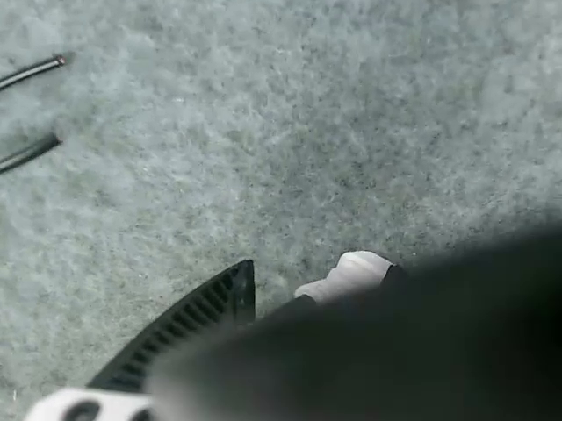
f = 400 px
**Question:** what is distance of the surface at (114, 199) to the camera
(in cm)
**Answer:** 14.8

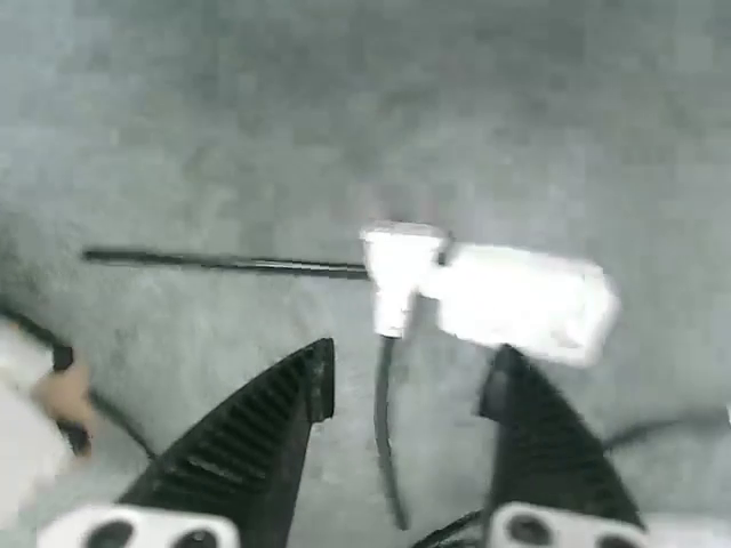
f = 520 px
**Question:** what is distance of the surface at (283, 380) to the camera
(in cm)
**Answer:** 11.4

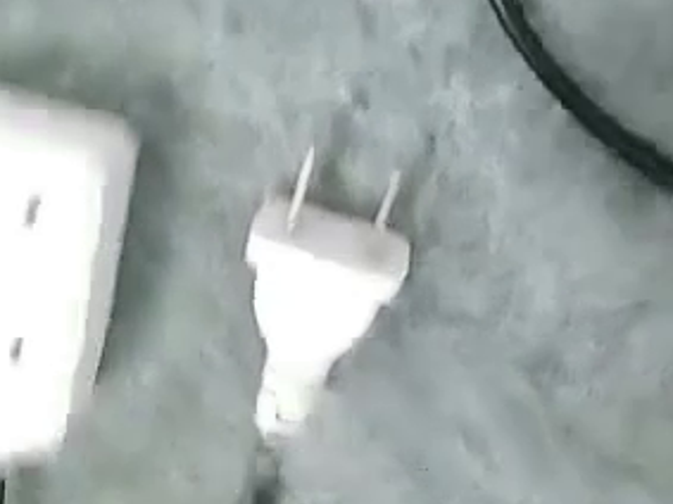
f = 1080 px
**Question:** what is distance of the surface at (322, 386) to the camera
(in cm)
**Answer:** 19.1

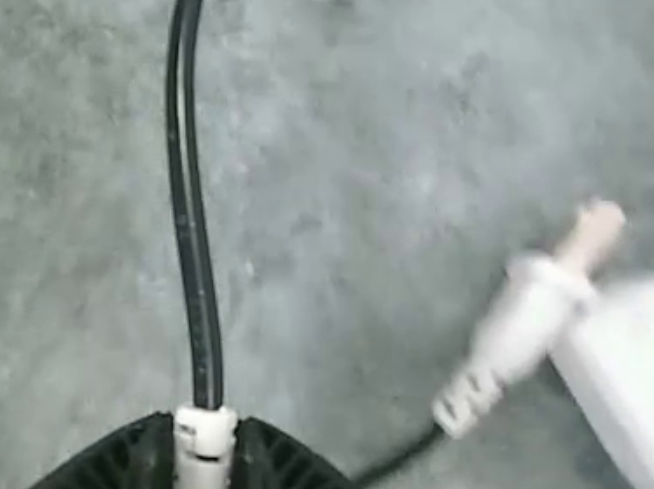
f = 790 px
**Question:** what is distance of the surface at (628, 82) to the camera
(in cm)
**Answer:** 17.6

